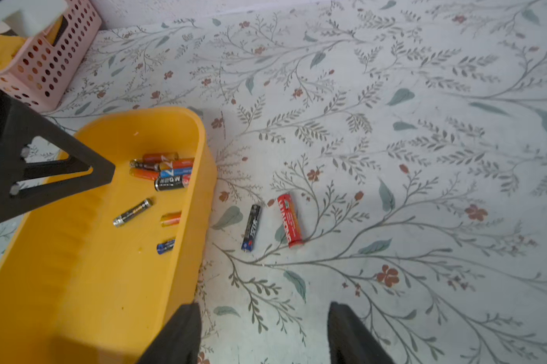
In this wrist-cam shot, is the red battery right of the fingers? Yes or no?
yes
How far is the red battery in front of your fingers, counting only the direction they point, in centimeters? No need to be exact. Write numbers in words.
thirteen centimetres
